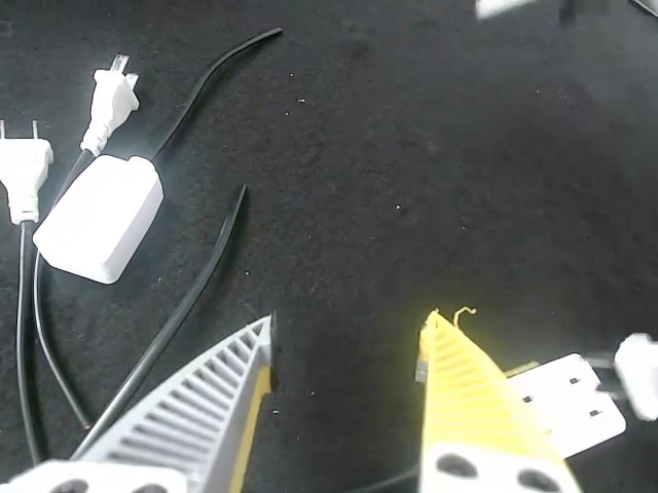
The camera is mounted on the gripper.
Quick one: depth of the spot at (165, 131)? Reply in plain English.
It's roughly 23.0 cm from the lens.

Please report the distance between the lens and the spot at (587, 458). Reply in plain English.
Depth: 17.5 cm.

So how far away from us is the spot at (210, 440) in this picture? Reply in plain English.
Close to 8.1 cm.

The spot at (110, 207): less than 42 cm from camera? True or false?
true

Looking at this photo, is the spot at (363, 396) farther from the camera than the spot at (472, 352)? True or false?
true

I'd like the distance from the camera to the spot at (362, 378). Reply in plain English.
About 18.1 cm from the camera.

